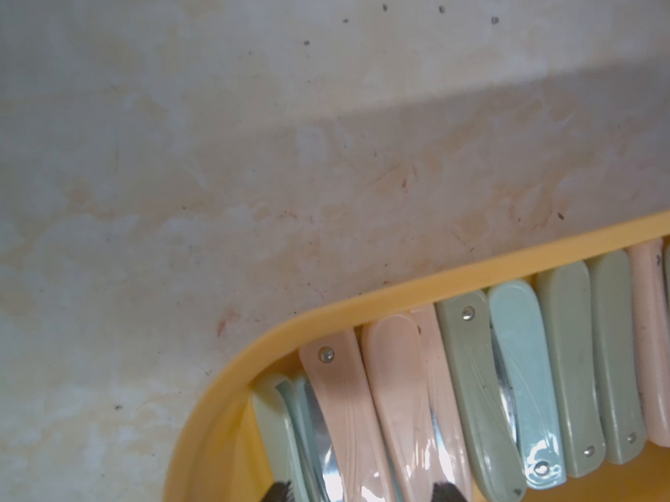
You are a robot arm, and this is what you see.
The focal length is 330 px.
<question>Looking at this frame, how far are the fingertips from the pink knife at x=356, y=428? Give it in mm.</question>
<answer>Approx. 23 millimetres.</answer>
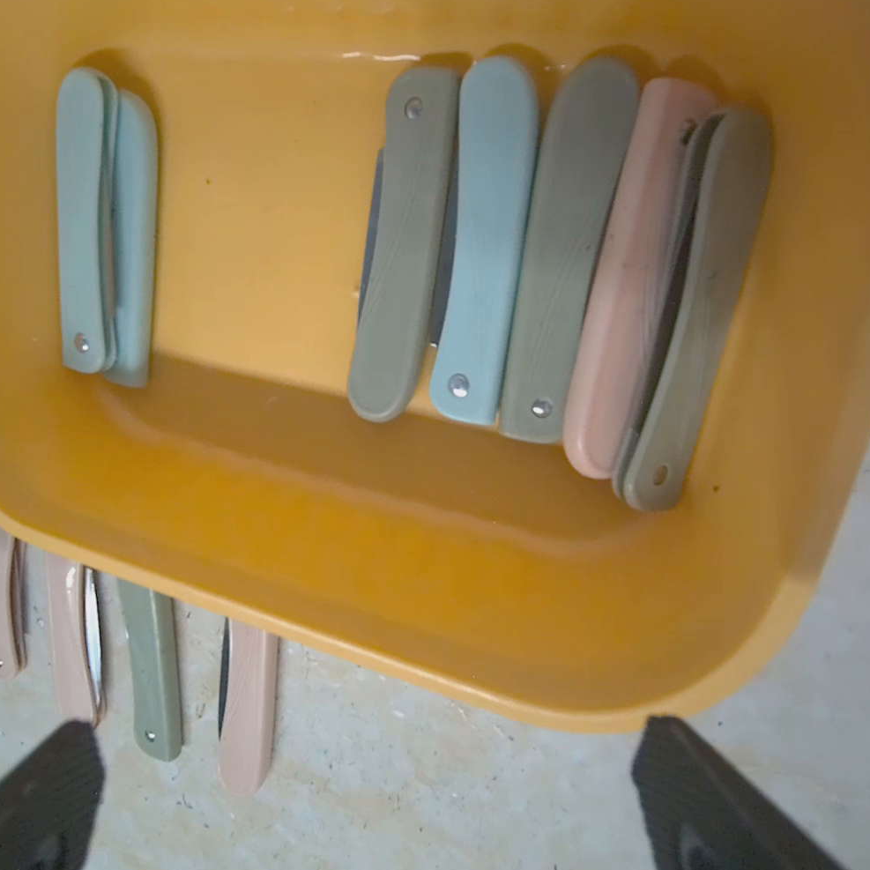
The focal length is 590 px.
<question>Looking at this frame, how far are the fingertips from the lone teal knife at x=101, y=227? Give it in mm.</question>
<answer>Approx. 177 millimetres.</answer>
